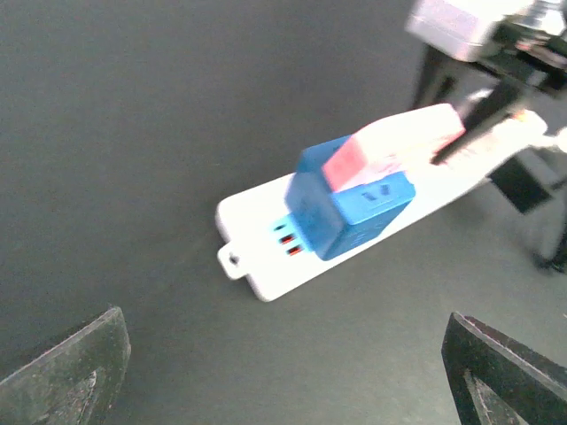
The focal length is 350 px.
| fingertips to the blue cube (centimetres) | 11.8 |
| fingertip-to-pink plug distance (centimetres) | 11.1 |
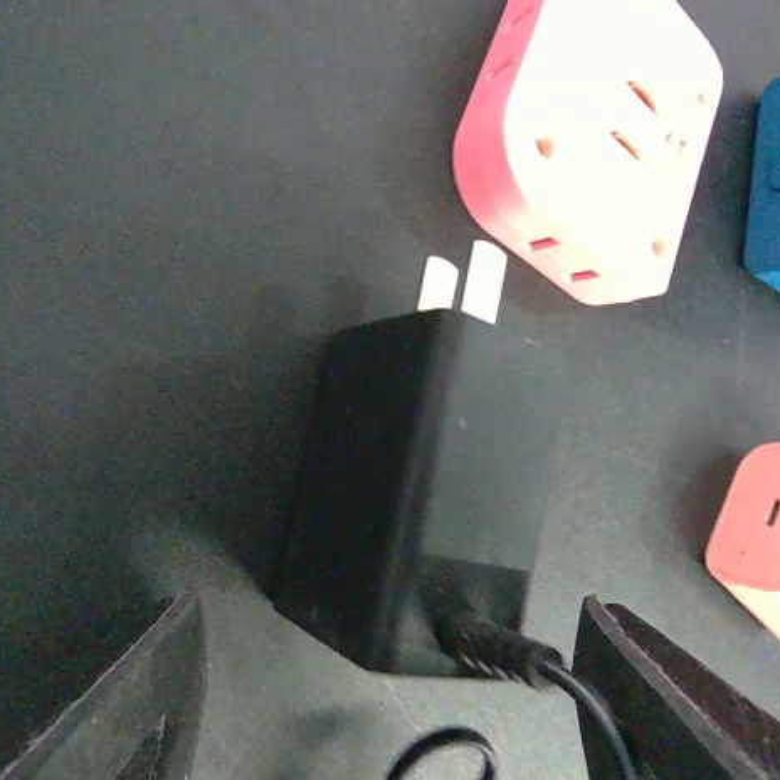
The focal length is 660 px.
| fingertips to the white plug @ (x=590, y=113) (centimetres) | 10.3 |
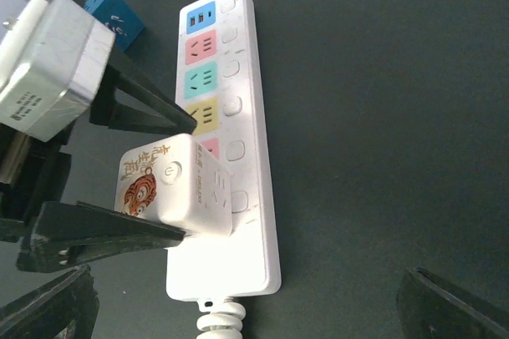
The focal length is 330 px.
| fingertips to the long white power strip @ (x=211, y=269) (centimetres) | 13.0 |
